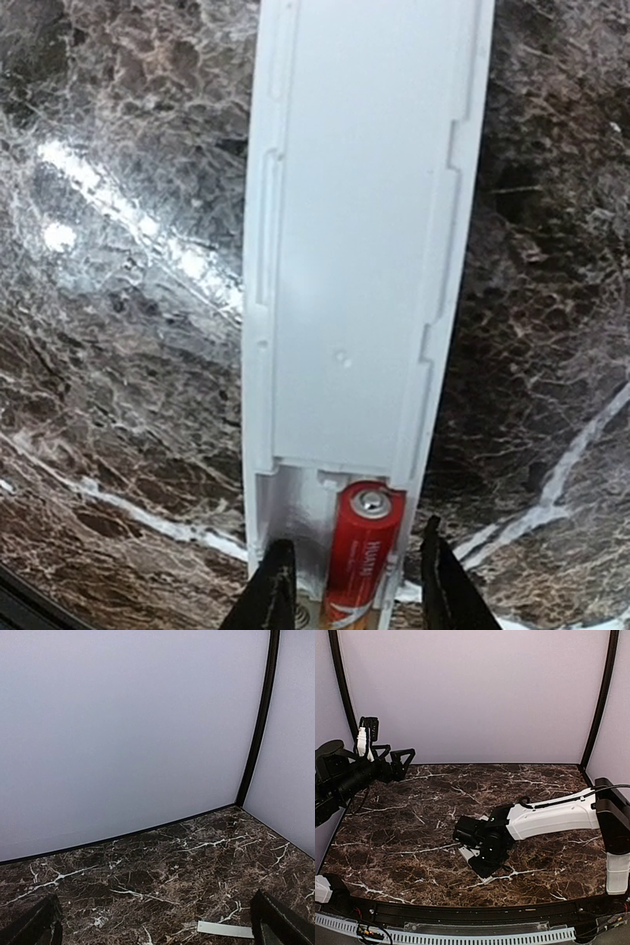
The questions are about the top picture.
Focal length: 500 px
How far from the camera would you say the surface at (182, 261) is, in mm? Roughly 91 mm
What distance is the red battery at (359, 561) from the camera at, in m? Roughly 0.08 m
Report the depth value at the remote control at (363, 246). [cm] Roughly 6 cm
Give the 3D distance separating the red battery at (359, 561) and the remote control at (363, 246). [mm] Roughly 55 mm
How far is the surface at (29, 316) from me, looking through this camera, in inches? Roughly 4 in
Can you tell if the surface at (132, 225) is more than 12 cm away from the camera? No
